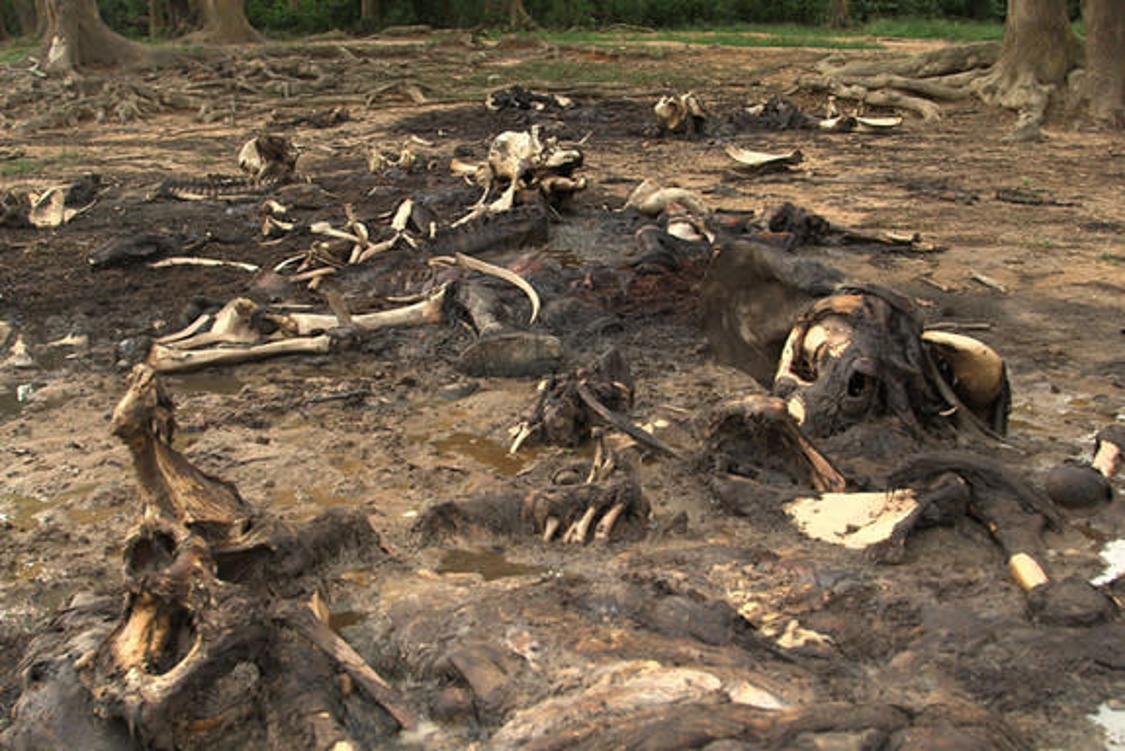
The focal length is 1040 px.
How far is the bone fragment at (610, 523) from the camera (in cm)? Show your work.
Endpoints: (619, 503), (597, 540)
Real size ≈ 14.4 cm
Size in the image = √((619 - 597)² + (540 - 503)²) = 43 px
Distance = focal length · real size / size in the image = 1040 · 14.4 / 43 = 348.3 cm
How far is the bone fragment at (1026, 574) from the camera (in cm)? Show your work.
Endpoints: (1015, 553), (1038, 588)
Real size ≈ 12.4 cm
Size in the image = √((1038 - 1015)² + (588 - 553)²) = 42 px
Distance = focal length · real size / size in the image = 1040 · 12.4 / 42 = 307.0 cm
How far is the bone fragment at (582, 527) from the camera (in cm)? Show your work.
Endpoints: (590, 506), (576, 544)
Real size ≈ 13.5 cm
Size in the image = √((590 - 576)² + (544 - 506)²) = 40 px
Distance = focal length · real size / size in the image = 1040 · 13.5 / 40 = 351.0 cm
